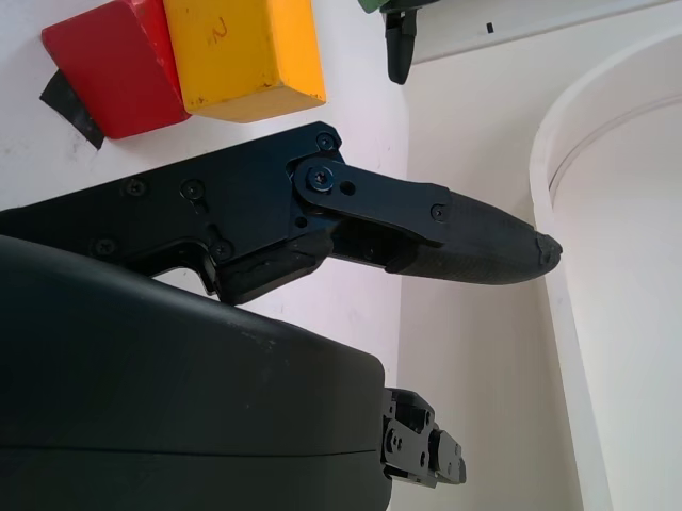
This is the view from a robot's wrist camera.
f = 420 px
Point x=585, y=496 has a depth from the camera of 0.482 metres.
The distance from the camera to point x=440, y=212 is 0.097 metres.
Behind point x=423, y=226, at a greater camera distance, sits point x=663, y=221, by 0.644 metres.
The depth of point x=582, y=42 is 0.996 metres.
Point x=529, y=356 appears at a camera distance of 0.655 metres.
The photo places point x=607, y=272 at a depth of 0.721 metres.
